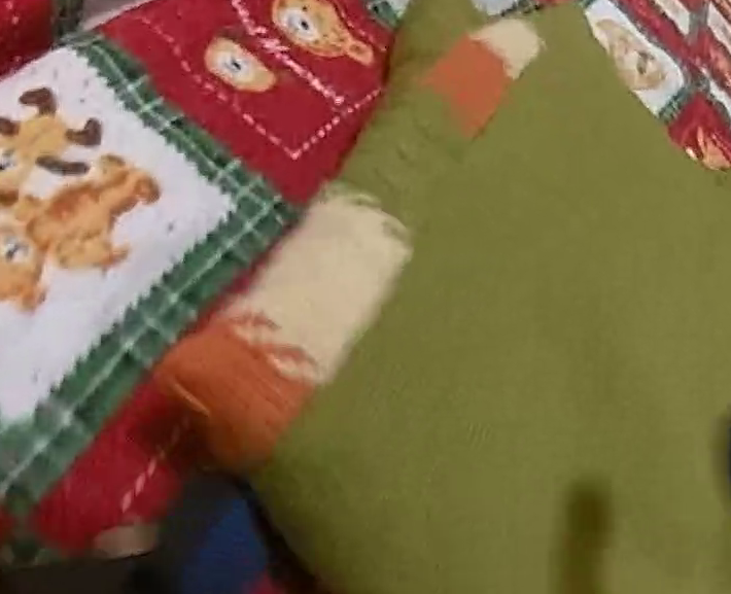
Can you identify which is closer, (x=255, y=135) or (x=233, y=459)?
(x=233, y=459)

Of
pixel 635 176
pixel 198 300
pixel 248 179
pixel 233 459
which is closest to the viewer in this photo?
pixel 233 459

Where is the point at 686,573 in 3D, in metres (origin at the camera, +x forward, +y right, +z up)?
(0.130, 0.075, -0.071)

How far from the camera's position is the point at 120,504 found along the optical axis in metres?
0.100

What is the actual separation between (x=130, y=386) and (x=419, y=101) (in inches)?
3.69

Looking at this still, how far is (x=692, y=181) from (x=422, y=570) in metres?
0.225

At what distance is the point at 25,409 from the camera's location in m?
0.099

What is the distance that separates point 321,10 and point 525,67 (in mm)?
70

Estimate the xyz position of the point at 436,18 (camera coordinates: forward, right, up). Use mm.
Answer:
(197, 21, 94)

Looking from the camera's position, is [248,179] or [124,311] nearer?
[124,311]

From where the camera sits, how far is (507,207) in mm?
150

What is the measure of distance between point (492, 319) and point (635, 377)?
0.164 feet

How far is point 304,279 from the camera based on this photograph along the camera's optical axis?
11.4cm

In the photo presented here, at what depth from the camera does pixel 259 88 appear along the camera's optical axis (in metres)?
0.164

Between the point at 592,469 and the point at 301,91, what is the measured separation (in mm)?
125

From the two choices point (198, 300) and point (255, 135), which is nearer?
point (198, 300)

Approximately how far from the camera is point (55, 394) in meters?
0.103

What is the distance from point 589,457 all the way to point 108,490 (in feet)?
0.327

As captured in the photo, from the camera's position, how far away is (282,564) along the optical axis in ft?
0.351

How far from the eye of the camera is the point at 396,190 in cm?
13.4

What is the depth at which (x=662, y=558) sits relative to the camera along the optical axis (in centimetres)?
12.9

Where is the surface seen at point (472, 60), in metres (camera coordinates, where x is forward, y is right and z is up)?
(0.166, 0.028, 0.066)

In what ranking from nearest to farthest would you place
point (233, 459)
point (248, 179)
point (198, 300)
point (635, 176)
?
point (233, 459), point (198, 300), point (248, 179), point (635, 176)
